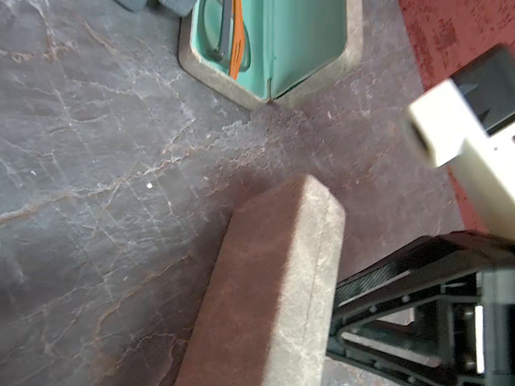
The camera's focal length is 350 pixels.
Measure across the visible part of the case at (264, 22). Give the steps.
Real size ≈ 10.9 cm
Edge pixels: (182, 22), (361, 22)
Size in the image = 361 − 182 = 179 px
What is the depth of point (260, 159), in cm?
25.1
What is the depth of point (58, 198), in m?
0.157
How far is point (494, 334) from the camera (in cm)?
14.2
